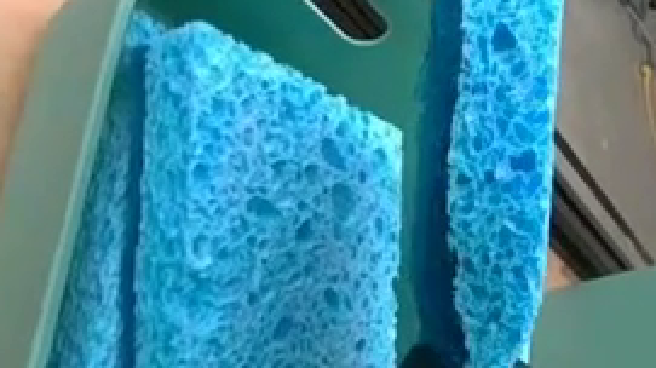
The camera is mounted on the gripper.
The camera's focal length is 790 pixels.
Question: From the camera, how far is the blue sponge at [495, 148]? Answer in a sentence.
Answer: The z-distance from the camera to the blue sponge at [495, 148] is 0.097 m.

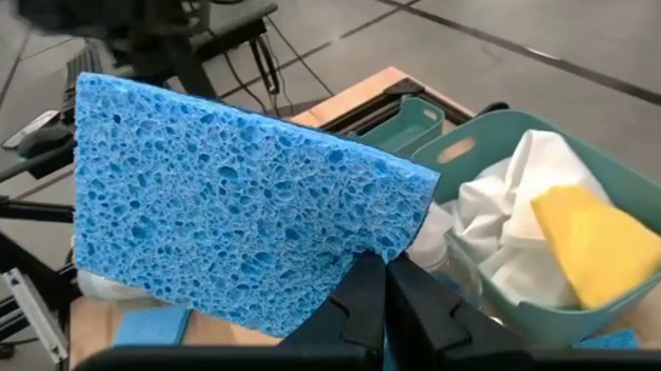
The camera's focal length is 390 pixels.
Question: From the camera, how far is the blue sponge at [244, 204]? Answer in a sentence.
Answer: The z-distance from the camera to the blue sponge at [244, 204] is 0.111 m.

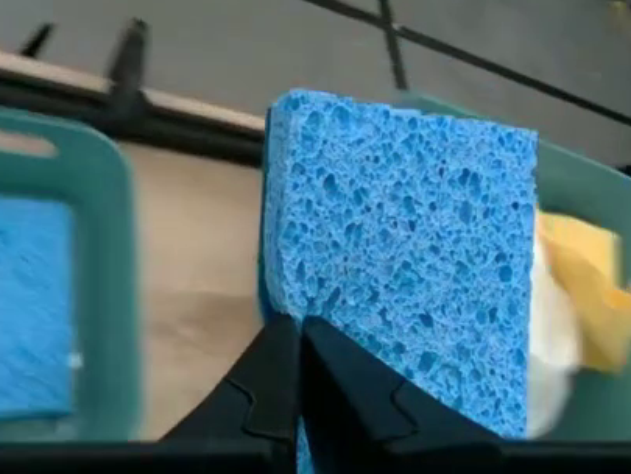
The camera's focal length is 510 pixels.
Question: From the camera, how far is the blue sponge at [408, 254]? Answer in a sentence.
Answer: The z-distance from the camera to the blue sponge at [408, 254] is 0.113 m.

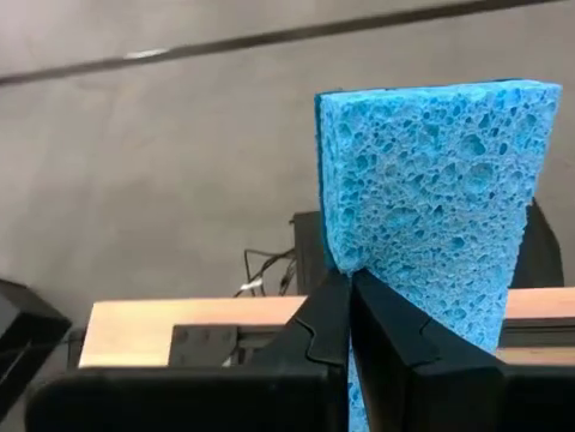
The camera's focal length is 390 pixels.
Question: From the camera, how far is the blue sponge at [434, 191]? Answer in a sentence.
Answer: The z-distance from the camera to the blue sponge at [434, 191] is 0.100 m.

